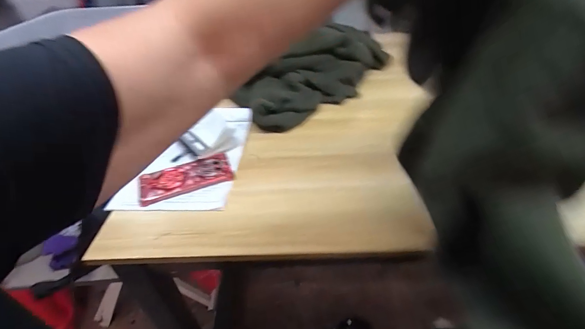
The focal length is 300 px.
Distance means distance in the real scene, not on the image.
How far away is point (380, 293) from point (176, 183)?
2.702 ft

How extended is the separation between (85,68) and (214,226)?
347 mm

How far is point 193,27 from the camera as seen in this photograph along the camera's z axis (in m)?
0.207

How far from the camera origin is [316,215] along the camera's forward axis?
1.576ft

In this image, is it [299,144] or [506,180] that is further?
[299,144]

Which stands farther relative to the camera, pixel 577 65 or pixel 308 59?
pixel 308 59

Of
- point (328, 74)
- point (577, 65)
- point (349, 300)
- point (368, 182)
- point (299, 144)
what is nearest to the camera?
point (577, 65)

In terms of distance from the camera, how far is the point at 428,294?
96.6 cm

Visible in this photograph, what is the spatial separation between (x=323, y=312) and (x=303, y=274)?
14.9 centimetres

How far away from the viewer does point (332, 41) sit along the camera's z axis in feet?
2.378

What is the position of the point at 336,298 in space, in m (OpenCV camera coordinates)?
(0.158, 0.477, 1.063)

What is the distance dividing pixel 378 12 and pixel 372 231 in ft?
1.010

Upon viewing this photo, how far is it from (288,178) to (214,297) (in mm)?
748

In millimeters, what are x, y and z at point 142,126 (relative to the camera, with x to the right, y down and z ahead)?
(-99, -25, 198)

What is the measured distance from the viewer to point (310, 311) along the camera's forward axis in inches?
41.69

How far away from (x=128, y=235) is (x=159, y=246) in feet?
0.193

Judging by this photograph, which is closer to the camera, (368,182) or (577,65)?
(577,65)

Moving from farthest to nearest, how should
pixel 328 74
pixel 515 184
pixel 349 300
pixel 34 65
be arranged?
pixel 349 300, pixel 328 74, pixel 515 184, pixel 34 65

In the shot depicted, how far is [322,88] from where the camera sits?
0.755m

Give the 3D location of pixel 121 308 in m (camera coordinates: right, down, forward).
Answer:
(-0.620, 0.523, 1.097)

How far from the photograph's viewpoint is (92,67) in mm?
167

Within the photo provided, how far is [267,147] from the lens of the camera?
63.3 centimetres

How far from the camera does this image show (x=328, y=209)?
1.604 ft
